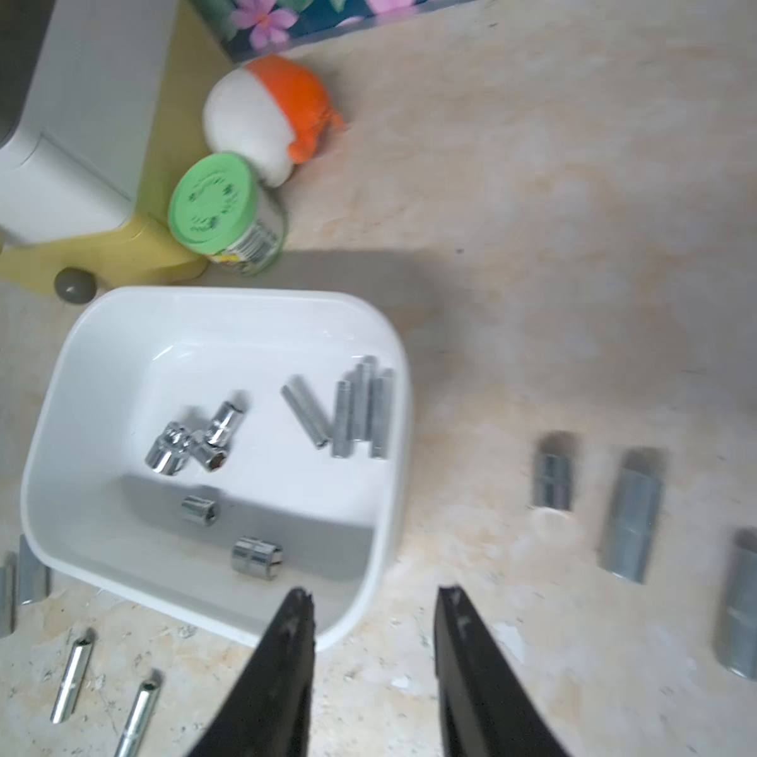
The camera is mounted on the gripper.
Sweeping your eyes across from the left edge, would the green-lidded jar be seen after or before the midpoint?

before

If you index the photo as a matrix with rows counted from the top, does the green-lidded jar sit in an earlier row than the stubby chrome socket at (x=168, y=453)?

yes

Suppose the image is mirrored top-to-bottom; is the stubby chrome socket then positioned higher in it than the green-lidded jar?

yes

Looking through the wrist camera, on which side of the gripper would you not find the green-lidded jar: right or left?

right

